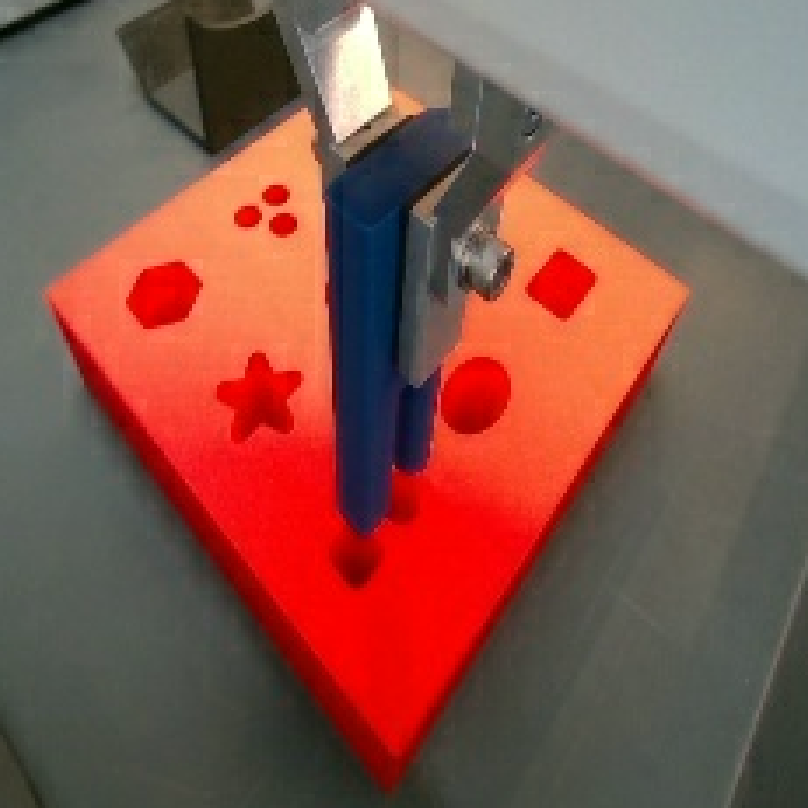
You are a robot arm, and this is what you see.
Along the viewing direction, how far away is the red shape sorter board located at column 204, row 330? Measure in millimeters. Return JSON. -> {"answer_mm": 254}
